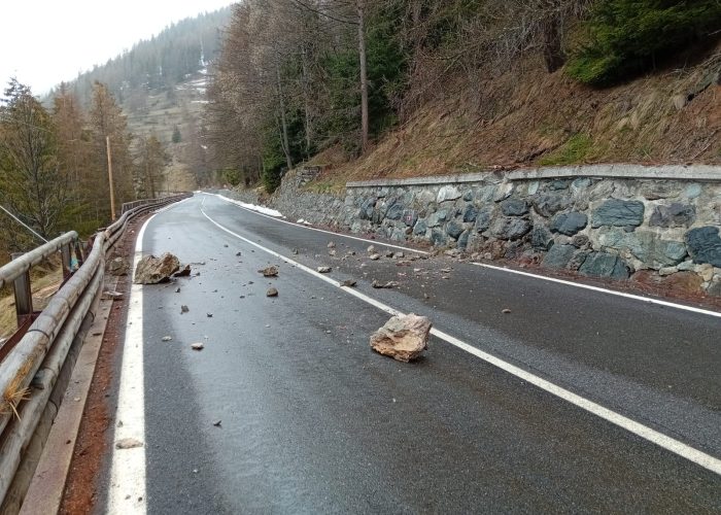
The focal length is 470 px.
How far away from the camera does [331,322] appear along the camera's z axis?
18.7 ft

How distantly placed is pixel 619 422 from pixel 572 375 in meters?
0.77

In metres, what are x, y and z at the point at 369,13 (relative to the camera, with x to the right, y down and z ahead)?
(0.38, -10.70, 20.67)

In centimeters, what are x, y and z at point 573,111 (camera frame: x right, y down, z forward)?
(504, -345, 1116)

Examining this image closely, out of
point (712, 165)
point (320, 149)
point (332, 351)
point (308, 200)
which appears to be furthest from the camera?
point (320, 149)

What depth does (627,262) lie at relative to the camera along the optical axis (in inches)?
289

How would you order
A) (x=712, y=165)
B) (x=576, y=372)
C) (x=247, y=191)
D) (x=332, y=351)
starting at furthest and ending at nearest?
(x=247, y=191) → (x=712, y=165) → (x=332, y=351) → (x=576, y=372)

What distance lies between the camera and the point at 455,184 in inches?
461

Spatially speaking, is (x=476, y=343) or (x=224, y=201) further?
(x=224, y=201)

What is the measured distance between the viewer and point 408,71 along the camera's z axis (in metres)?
21.0

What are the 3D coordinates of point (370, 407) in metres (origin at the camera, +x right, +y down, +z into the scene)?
(0.07, 1.12, 3.53)

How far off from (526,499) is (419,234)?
10381 mm

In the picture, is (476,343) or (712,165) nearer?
(476,343)

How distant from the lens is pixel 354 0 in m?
20.4

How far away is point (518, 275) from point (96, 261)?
262 inches

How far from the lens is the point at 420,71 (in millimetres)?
18875

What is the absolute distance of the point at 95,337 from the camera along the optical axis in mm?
5363

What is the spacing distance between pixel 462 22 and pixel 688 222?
1228cm

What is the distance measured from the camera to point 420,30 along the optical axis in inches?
754

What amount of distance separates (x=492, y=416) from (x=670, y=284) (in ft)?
16.0

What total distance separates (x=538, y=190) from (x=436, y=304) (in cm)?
424

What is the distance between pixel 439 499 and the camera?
8.20 feet

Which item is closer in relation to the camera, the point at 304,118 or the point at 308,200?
the point at 308,200
